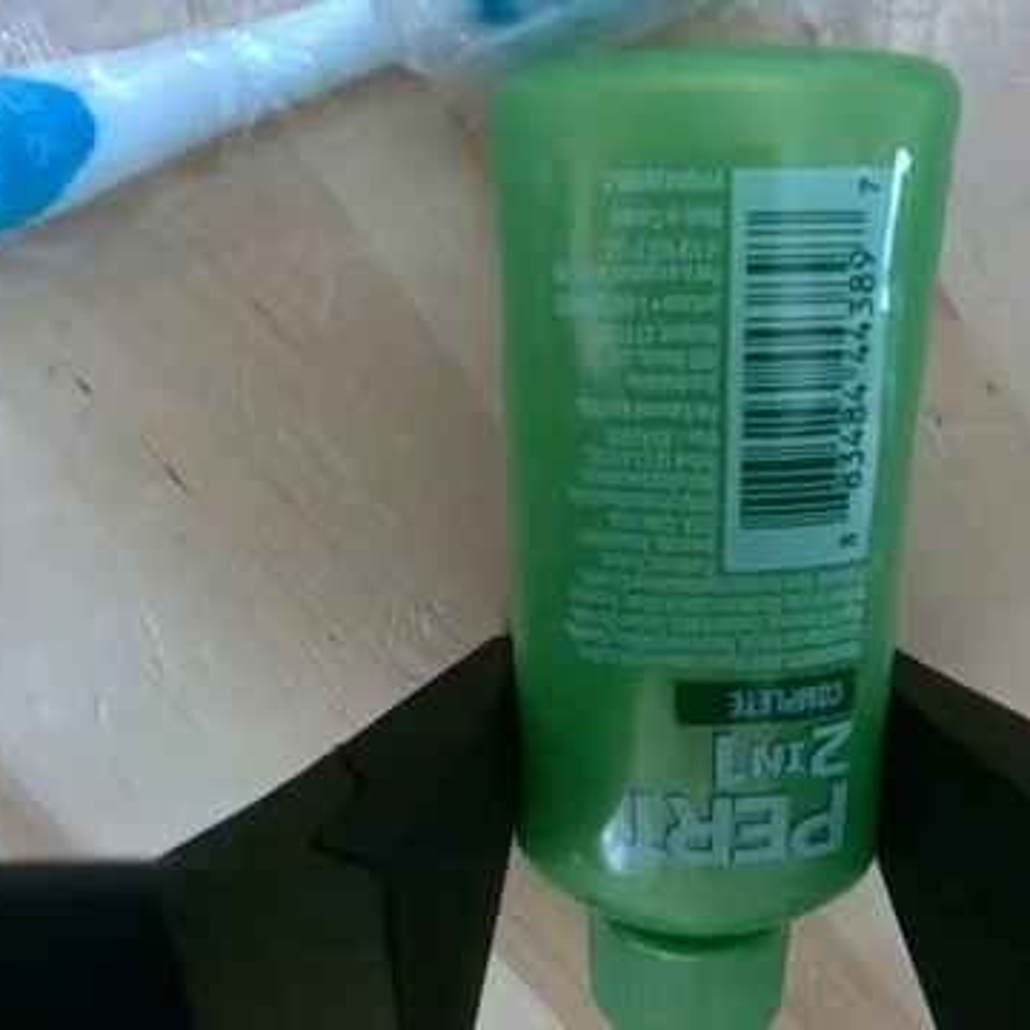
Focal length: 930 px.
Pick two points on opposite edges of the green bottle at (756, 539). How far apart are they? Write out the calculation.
Actual span ≈ 3.4 cm
Opposite edges: (513, 539), (899, 539)
Apparent span = 899 - 513 = 386 px
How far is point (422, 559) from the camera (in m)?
0.101
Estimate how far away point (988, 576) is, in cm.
10.0
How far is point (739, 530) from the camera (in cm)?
7.5
